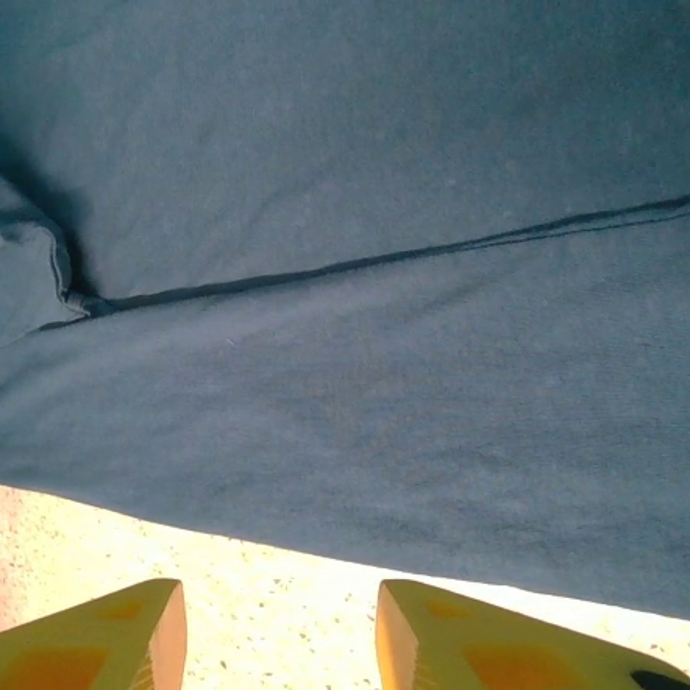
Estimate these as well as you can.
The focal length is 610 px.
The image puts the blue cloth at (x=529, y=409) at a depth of 7.5 inches.
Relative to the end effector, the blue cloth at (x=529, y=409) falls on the right.
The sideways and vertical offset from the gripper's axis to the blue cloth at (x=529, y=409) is 3.1 inches to the right and 0.8 inches down.
